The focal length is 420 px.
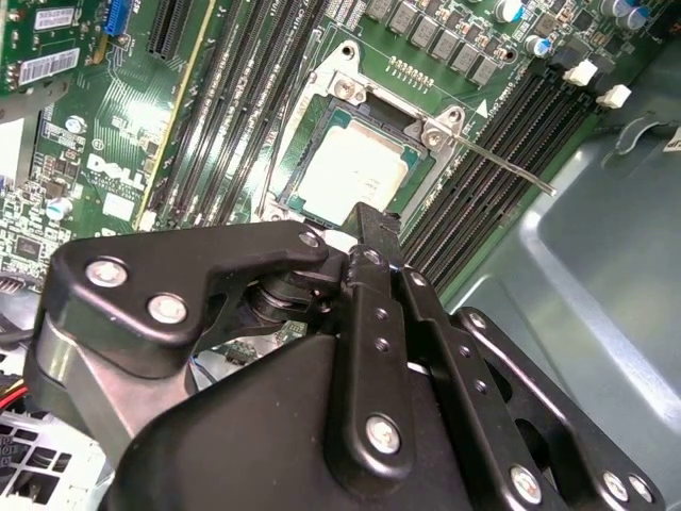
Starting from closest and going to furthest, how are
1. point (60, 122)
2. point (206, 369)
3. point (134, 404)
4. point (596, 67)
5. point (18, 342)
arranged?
point (134, 404) < point (596, 67) < point (60, 122) < point (18, 342) < point (206, 369)

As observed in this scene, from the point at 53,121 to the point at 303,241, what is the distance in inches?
5.87

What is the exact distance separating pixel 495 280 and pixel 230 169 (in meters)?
0.147

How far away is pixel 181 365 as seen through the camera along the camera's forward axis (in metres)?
0.071

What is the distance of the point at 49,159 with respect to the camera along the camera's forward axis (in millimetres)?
193

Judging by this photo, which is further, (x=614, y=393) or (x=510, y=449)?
(x=614, y=393)

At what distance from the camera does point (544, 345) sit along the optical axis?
17.9 centimetres

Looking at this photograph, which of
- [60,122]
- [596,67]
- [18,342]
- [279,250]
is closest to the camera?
[279,250]

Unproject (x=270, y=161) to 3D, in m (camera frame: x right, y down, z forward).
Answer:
(-0.032, -0.043, 0.198)

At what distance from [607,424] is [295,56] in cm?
18.1

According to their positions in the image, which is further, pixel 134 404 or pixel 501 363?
pixel 501 363

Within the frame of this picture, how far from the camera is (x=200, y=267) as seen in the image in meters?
0.082

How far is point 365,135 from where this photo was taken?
7.41 inches

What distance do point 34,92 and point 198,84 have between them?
59mm

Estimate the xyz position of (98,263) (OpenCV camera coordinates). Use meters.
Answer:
(-0.040, 0.002, 0.070)

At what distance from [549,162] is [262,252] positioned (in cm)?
16.3

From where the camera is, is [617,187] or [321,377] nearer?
[321,377]

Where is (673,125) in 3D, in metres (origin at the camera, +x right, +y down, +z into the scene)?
(0.134, -0.051, 0.167)

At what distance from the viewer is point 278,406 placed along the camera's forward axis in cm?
6.7

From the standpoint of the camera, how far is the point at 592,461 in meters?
0.084

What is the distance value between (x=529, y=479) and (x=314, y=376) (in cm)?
3.9

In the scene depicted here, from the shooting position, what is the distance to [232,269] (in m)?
0.089

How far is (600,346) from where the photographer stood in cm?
15.5
